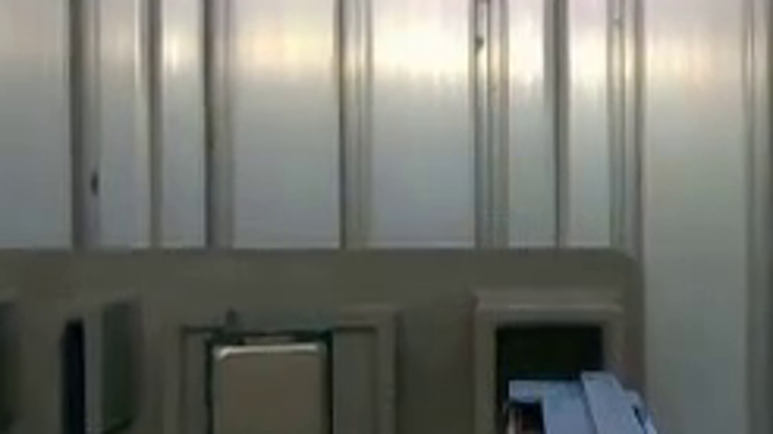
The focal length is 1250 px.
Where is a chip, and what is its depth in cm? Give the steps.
Pixel: (268, 391)
Edge pixels: (211, 399), (328, 395)
Span in the image = sqrt((328 - 211)^2 + (399 - 395)^2) = 117 px
Real span ≈ 3.2 cm
Distance = focal length * real span / span in the image = 1250 * 3.2 / 117 = 34.2 cm
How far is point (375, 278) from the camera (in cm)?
36.0
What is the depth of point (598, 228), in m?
0.368
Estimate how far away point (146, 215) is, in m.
0.369
